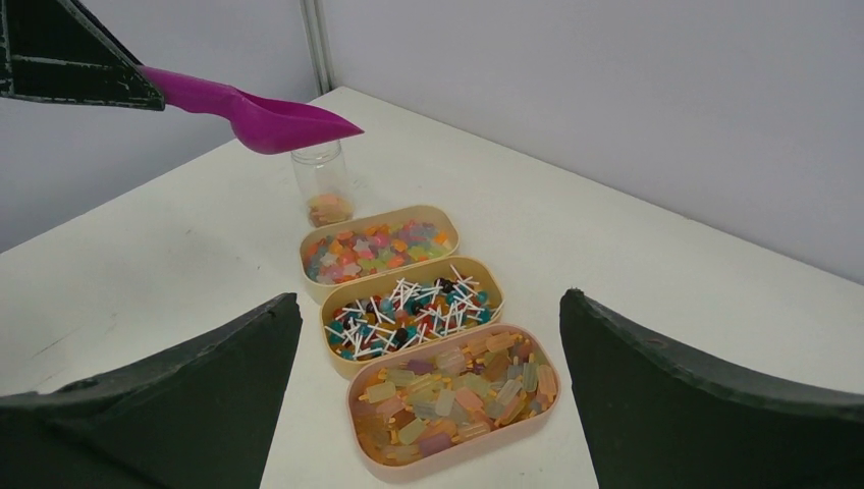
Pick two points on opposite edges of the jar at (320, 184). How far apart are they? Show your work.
Physical size ≈ 6.2 cm
Edges: (300, 190), (347, 178)
Size in the image = √((347 - 300)² + (190 - 178)²) = 49 px
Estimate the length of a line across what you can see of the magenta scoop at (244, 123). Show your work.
Physical size ≈ 3.6 cm
Edges: (240, 140), (252, 95)
Size in the image = √((252 - 240)² + (140 - 95)²) = 47 px
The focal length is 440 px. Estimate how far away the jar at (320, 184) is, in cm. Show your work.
Distance = focal length × physical size / size in the image = 440 × 6.2 / 49 = 55.7 cm
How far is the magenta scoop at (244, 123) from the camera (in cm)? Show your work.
Distance = focal length × physical size / size in the image = 440 × 3.6 / 47 = 33.7 cm
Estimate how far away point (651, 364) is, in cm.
8.8
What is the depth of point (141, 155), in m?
0.719
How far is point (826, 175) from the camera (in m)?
0.493
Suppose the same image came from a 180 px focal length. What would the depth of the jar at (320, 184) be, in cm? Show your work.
Distance = focal length × physical size / size in the image = 180 × 6.2 / 49 = 22.8 cm
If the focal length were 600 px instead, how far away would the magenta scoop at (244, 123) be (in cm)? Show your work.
Distance = focal length × physical size / size in the image = 600 × 3.6 / 47 = 46.0 cm
